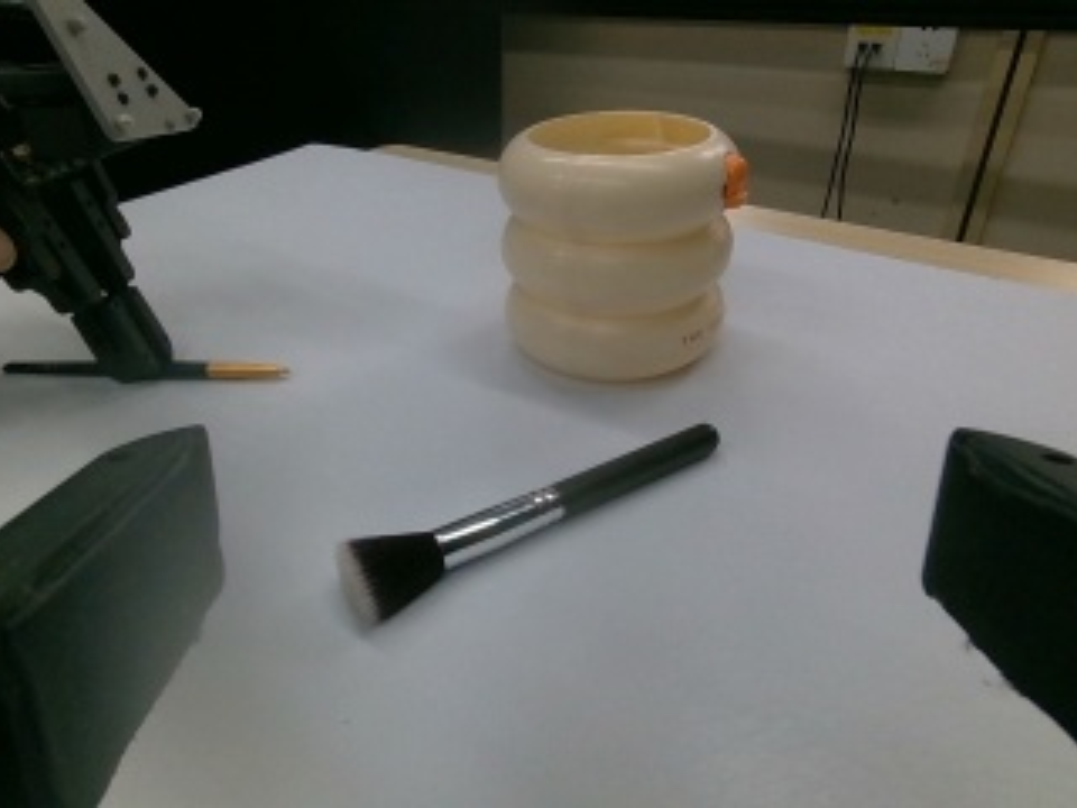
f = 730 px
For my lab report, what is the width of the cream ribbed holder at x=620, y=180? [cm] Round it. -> It measures about 10 centimeters.
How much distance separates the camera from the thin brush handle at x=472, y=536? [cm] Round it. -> The depth is 24 centimeters.
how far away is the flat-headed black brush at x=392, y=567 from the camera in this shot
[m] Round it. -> 0.22 meters.
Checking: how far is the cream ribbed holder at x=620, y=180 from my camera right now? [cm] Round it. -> It's roughly 27 centimeters from the lens.
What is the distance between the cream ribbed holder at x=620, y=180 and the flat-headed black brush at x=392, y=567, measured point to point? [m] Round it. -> It's about 0.16 meters.
